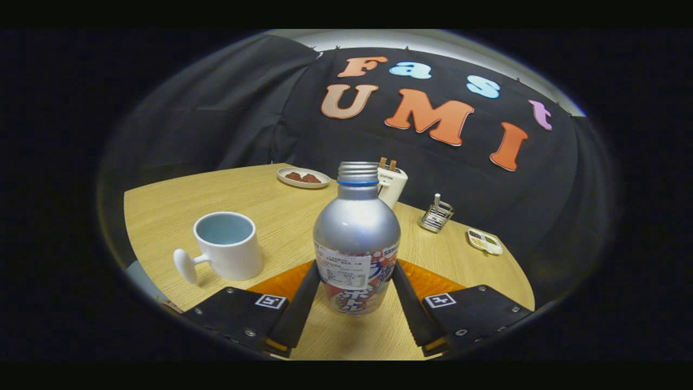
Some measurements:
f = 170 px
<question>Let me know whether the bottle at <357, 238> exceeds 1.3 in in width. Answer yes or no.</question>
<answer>Yes</answer>
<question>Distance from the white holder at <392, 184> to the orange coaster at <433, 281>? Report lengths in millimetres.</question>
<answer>Approx. 436 mm</answer>
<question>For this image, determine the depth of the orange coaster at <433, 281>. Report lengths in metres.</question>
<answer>Approx. 0.10 m</answer>
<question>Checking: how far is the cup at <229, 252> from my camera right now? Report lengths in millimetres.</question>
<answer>Approx. 138 mm</answer>
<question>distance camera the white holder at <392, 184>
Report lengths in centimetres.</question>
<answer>Approx. 52 cm</answer>
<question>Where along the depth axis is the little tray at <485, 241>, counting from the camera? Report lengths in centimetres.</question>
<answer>Approx. 47 cm</answer>
